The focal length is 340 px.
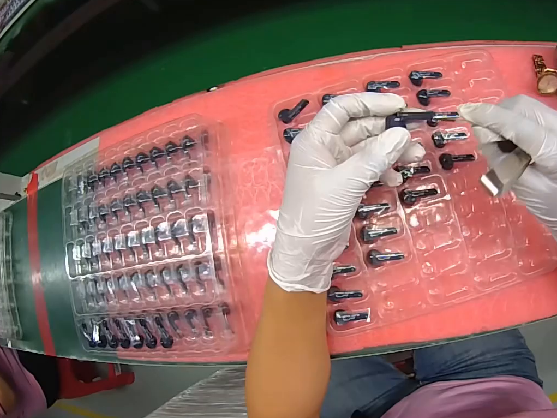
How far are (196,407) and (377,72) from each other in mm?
629

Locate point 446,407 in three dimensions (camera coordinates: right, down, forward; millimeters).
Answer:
(202, 260, 342)

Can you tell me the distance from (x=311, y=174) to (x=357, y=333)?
0.185 meters

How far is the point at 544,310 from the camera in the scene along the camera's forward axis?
264 millimetres

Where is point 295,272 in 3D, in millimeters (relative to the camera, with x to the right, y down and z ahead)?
(12, 47, 248)

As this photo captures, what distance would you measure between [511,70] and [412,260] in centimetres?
24.8

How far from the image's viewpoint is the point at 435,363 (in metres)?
0.477

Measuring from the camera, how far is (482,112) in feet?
0.607

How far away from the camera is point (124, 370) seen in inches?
51.45

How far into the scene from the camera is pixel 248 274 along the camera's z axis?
36.4 cm

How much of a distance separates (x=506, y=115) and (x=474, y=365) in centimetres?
42.4

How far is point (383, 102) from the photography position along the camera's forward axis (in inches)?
8.66

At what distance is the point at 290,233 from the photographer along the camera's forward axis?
0.240 meters

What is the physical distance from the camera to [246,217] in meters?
0.372

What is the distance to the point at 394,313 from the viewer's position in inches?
12.24

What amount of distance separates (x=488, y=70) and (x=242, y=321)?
376mm

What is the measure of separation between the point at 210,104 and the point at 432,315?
1.159 ft

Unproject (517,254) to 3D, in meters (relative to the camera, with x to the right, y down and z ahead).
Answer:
(0.231, 0.043, 0.268)
